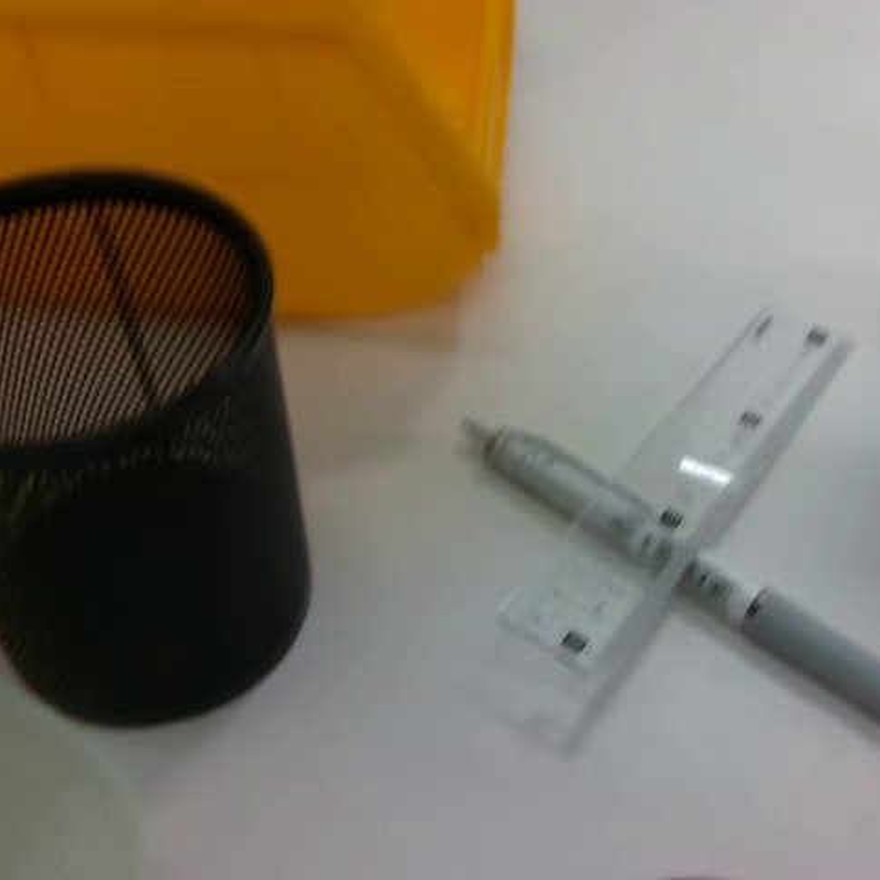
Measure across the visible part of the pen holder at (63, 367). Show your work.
Actual span ≈ 12.4 cm
Opposite edges: (41, 179), (109, 723)
Apparent span = √((109 - 41)² + (723 - 179)²) = 548 px
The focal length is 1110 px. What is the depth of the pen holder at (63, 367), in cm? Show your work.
Distance = focal length · actual span / apparent span = 1110 · 12.4 / 548 = 25.1 cm
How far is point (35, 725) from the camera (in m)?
0.268
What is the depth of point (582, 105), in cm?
44.2
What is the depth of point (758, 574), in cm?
29.5
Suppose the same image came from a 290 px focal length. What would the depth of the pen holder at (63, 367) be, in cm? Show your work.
Distance = focal length · actual span / apparent span = 290 · 12.4 / 548 = 6.6 cm
